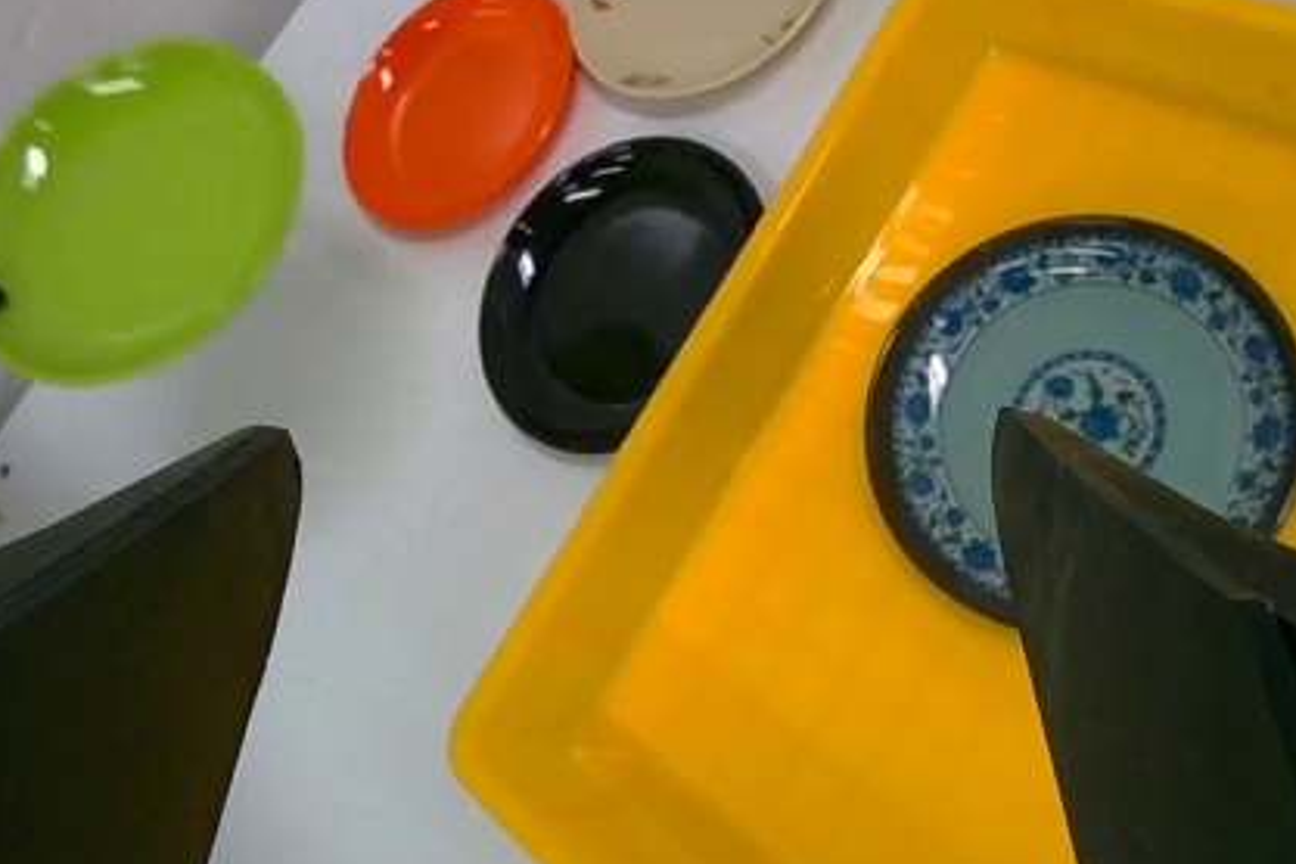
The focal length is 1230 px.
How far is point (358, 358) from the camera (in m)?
0.627
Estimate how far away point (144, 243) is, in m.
0.486
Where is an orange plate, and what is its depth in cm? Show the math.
Position in the image: (458, 97)
Endpoints: (361, 204), (561, 4)
Apparent size = sqrt((561 - 361)^2 + (204 - 4)^2) = 283 px
Physical size: about 15.0 cm
Distance from the camera = focal length * physical size / apparent size = 1230 * 15.0 / 283 = 65.2 cm
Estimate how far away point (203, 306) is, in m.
0.460
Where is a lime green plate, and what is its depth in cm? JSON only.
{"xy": [132, 212], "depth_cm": 49.3}
